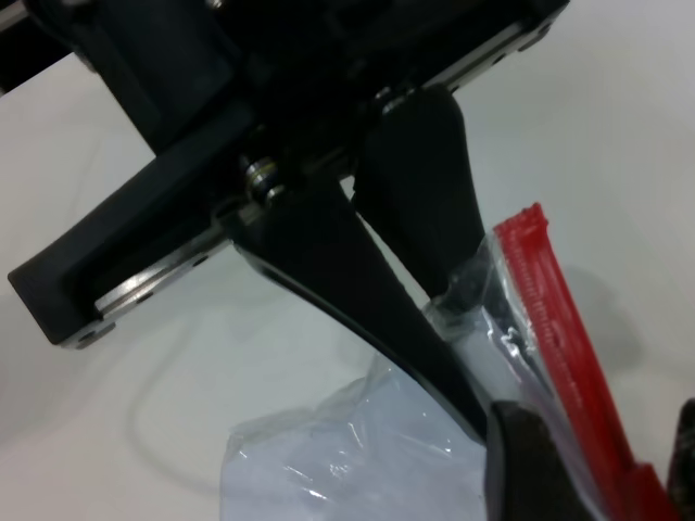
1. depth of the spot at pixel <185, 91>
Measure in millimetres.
119 mm.
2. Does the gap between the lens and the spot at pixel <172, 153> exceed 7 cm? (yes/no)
Yes.
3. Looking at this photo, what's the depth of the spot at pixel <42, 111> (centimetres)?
56.6 cm.
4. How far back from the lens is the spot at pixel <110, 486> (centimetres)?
31.2 cm.
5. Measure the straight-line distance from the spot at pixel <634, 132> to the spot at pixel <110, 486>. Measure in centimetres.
30.2 cm.
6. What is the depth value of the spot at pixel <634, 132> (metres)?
0.323 m.
